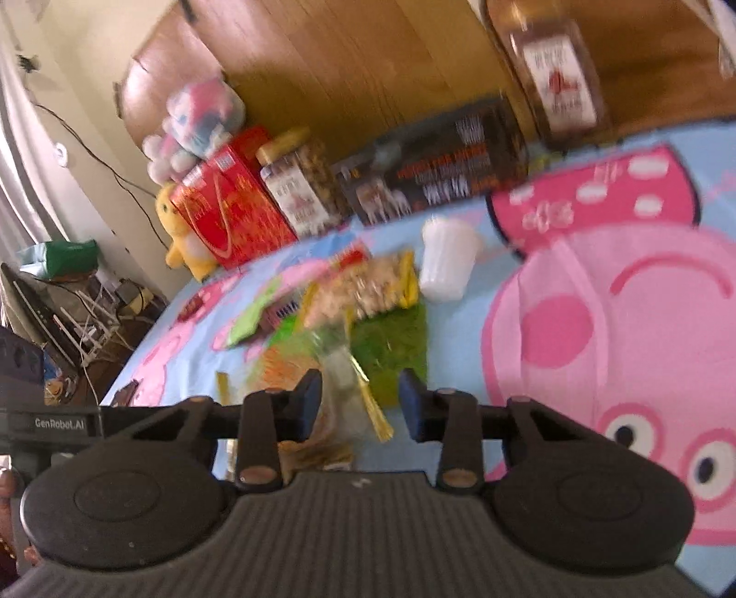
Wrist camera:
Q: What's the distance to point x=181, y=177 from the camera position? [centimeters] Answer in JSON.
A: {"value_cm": 52.0}
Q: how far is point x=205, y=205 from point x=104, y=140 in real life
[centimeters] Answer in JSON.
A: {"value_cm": 52.5}
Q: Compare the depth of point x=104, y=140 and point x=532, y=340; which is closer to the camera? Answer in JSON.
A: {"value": "point x=532, y=340"}
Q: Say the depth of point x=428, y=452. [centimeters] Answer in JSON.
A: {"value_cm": 14.9}
